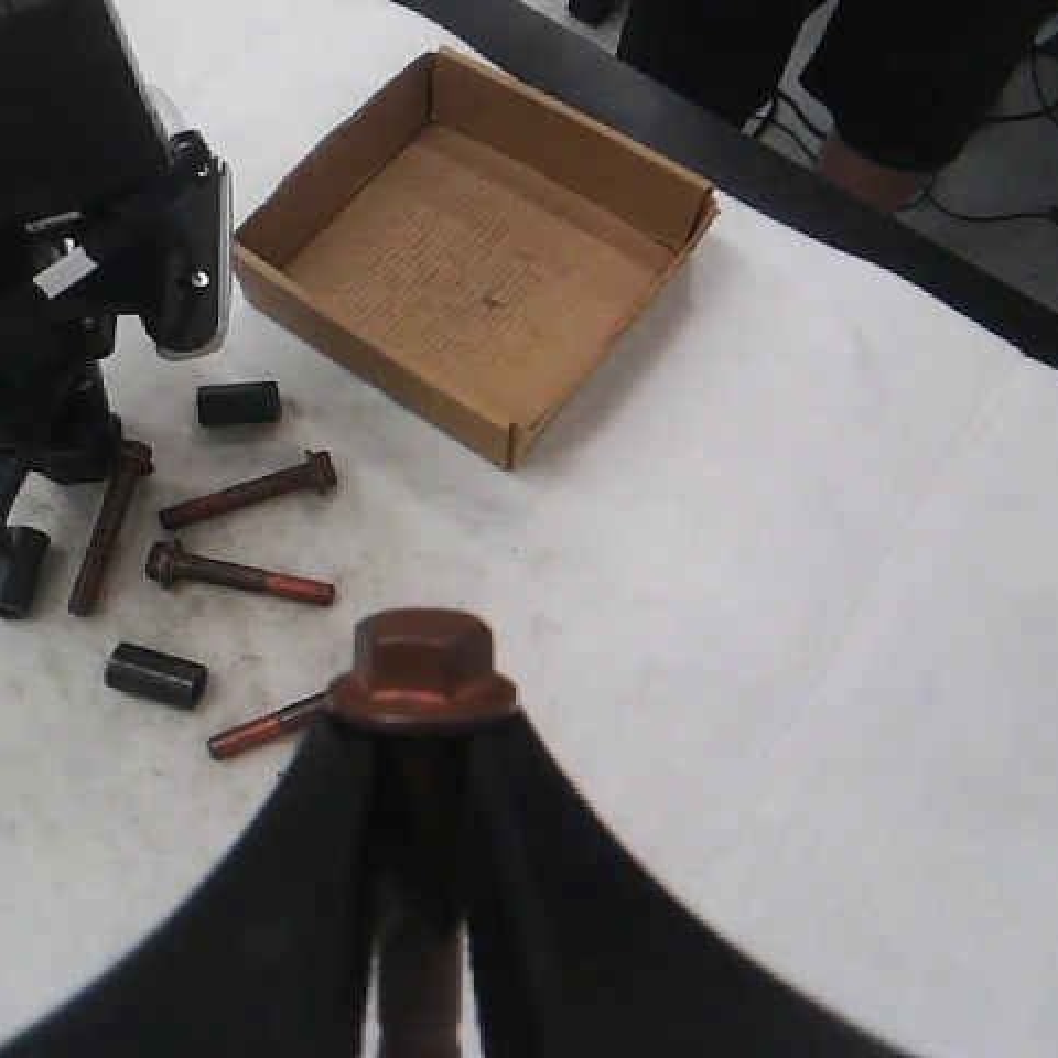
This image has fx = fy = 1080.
Vertical direction of the coppery hex-head bolt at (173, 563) from the brown cardboard box at (468, 243) in the frame: down
In this picture, the brown cardboard box at (468, 243) is positioned, with respect to the coppery hex-head bolt, to the right.
